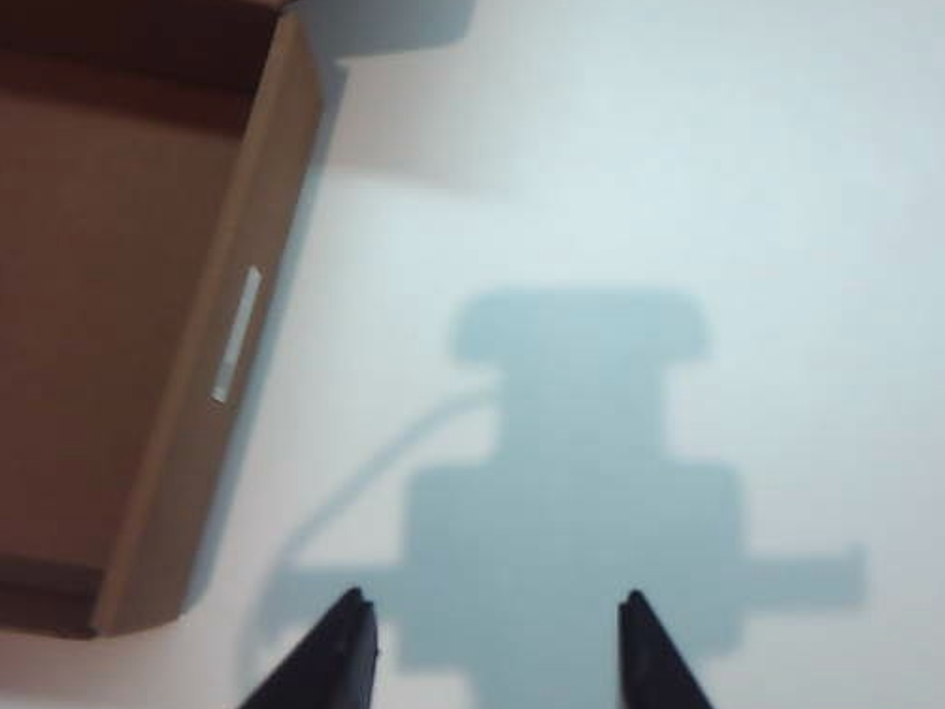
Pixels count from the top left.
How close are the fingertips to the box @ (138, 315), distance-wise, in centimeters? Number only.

25.2

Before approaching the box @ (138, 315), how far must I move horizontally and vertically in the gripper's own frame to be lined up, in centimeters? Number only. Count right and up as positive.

-14.9, -8.2

